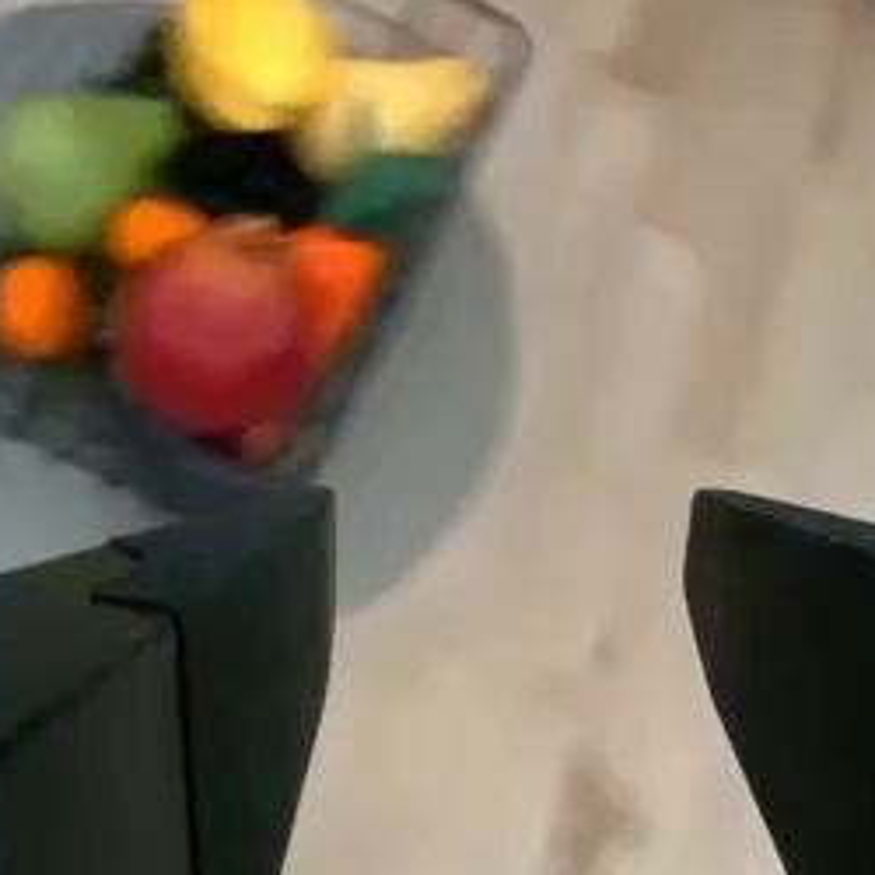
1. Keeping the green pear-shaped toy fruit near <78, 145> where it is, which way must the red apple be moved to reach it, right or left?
left
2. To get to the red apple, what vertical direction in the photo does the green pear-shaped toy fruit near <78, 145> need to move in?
down
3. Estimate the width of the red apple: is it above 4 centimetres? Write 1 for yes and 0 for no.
1
